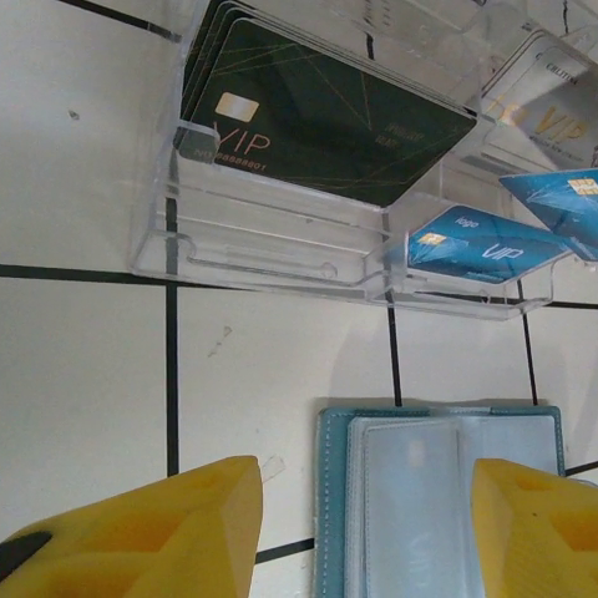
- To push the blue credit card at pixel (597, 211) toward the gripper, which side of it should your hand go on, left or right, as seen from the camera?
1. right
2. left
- 1
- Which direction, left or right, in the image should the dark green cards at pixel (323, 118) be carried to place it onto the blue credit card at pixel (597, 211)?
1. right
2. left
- 1
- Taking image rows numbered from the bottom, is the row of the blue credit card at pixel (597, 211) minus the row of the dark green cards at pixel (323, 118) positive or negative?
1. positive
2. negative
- 2
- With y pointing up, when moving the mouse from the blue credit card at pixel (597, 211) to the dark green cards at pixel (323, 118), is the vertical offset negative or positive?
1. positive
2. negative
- 1
